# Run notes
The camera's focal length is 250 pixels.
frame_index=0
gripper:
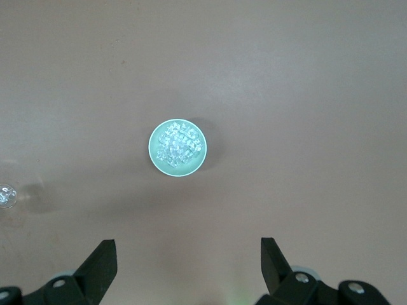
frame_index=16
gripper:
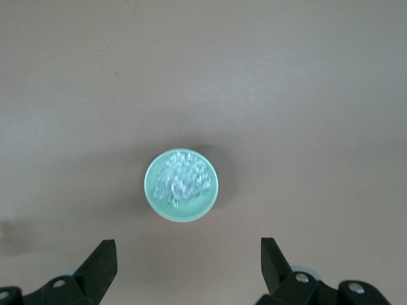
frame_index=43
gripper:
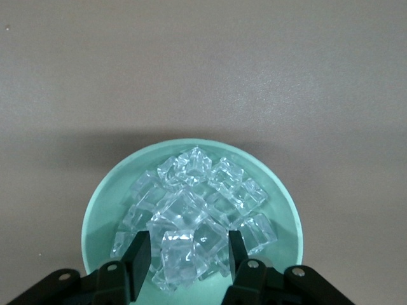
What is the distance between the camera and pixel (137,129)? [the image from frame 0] Roughly 0.616 metres from the viewpoint.
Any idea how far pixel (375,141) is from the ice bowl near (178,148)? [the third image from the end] Around 0.492 metres.
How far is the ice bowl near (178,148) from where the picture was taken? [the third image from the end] Roughly 0.596 metres from the viewpoint.
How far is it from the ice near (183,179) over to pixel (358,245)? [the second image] About 0.394 metres, straight-line.
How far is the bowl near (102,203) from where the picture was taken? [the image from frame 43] The depth is 0.156 metres.
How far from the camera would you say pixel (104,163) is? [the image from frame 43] Somewhere near 0.200 metres.
